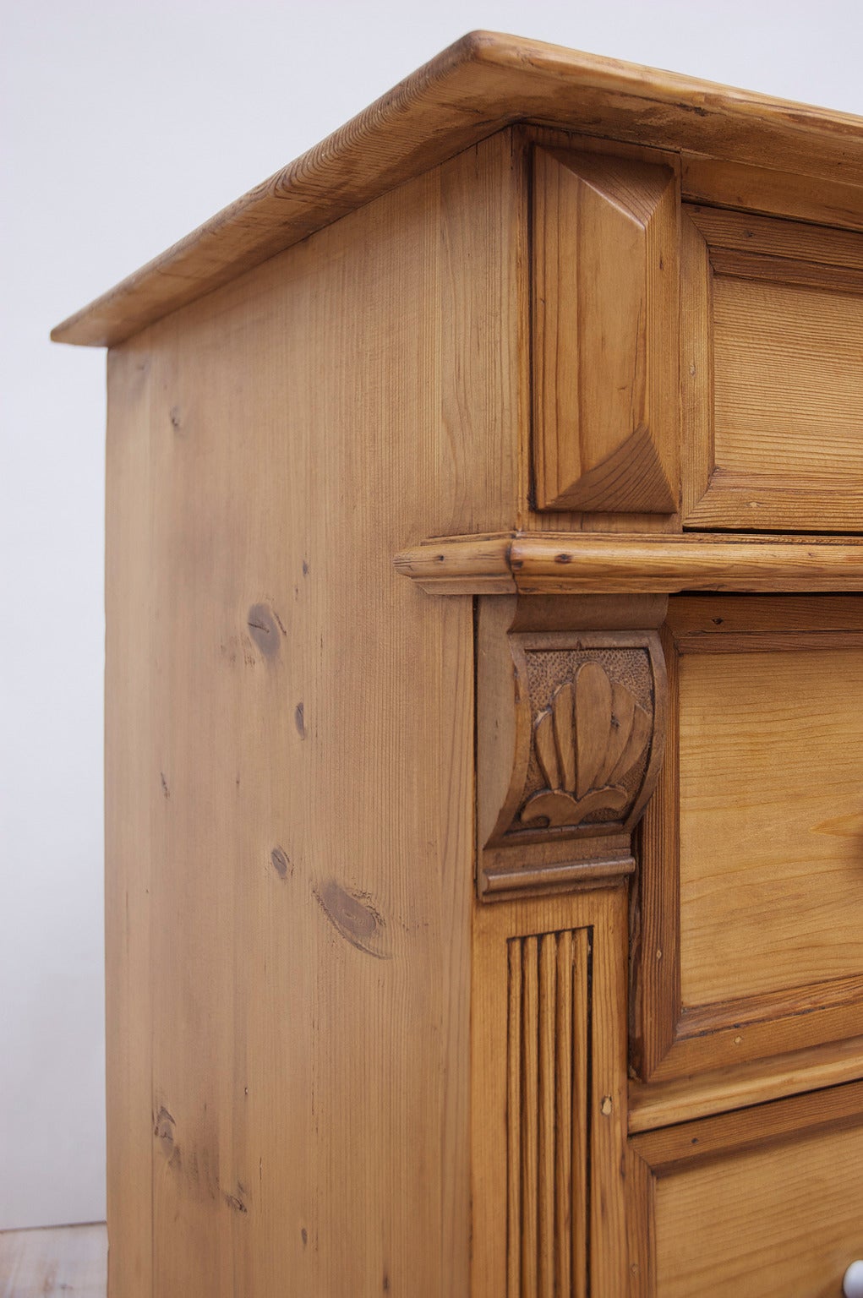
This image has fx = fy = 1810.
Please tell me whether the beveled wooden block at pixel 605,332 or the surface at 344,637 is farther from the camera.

The surface at 344,637 is further away.

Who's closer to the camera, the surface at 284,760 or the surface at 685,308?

Going with the surface at 685,308.

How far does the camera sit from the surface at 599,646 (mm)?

Roughly 753 mm.

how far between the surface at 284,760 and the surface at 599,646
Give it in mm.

They're about 227 mm apart.

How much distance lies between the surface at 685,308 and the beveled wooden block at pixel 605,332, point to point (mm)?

The distance is about 56 mm.

